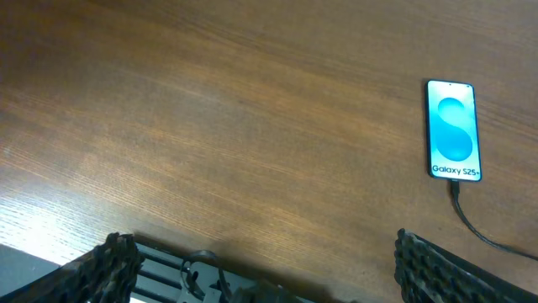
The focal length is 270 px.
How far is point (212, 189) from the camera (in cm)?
38.1
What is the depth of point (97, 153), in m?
0.387
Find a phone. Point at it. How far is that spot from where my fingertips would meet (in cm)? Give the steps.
Where the fingertips would meet: at (266, 248), depth ≈ 9.5 cm
Phone: at (455, 164), depth ≈ 39.9 cm
Forward = object depth − fingertip depth = 39.9 − 9.5 = 30.4 cm
Right of the fingertips ≈ 27.5 cm
Down from the fingertips ≈ -1.6 cm
Distance = √(forward² + right² + down²) = √(30.4² + 27.5² + (-1.6)²) = 41.0 cm
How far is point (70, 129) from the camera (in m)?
0.394
